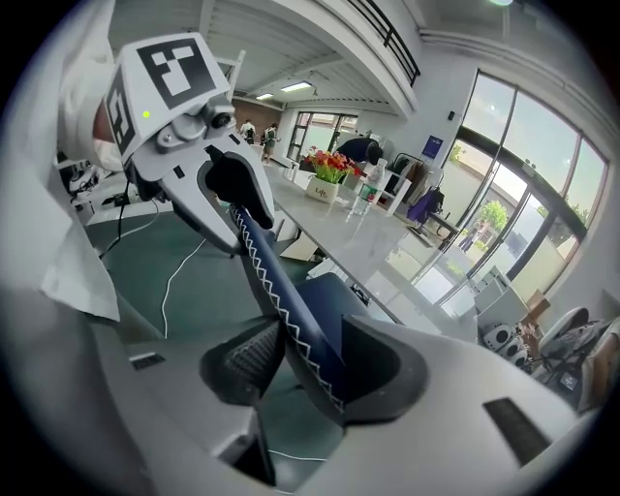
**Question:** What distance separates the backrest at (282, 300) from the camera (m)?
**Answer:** 0.10 metres.

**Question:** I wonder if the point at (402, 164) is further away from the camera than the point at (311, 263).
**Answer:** Yes.

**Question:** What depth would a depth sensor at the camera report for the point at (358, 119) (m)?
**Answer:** The point at (358, 119) sits about 3.22 metres away.

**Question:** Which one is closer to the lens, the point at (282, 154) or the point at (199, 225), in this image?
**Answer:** I'd say the point at (199, 225).

